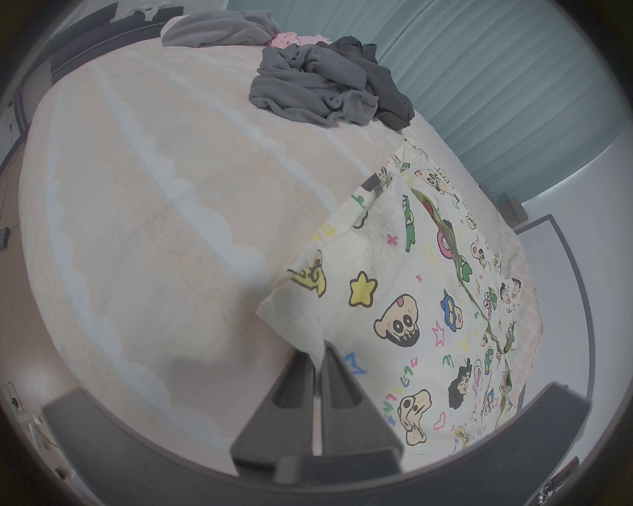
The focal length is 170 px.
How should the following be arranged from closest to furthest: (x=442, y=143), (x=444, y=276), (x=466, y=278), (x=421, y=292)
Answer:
(x=421, y=292) → (x=444, y=276) → (x=466, y=278) → (x=442, y=143)

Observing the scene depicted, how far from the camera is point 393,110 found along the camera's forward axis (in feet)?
0.779

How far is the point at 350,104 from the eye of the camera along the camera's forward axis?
17.3 cm

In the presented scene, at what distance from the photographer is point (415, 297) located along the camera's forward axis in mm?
121

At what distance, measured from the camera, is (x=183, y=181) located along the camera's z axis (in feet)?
0.262

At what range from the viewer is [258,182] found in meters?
0.103

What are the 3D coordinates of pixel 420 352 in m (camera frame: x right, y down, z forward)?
(0.081, 0.077, 0.107)

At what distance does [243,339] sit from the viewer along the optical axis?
0.070m

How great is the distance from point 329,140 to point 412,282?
15.9 centimetres

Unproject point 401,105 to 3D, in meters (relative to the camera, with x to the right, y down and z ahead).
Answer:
(0.155, -0.267, 0.227)

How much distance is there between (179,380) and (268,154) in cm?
14.8

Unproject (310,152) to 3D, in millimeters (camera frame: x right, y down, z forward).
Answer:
(-5, -89, 137)

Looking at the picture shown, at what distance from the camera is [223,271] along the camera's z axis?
7.6 centimetres

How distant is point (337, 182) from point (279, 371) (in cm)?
13.9

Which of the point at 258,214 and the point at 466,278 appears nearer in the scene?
the point at 258,214

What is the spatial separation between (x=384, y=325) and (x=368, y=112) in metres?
0.271

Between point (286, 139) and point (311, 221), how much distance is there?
8.4 cm

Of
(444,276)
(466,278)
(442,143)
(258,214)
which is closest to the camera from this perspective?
(258,214)

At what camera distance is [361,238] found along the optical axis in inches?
4.22

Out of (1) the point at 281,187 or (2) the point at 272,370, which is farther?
(1) the point at 281,187

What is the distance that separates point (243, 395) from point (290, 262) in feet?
0.232

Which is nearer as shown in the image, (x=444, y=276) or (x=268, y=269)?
(x=268, y=269)

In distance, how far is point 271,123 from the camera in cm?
13.3
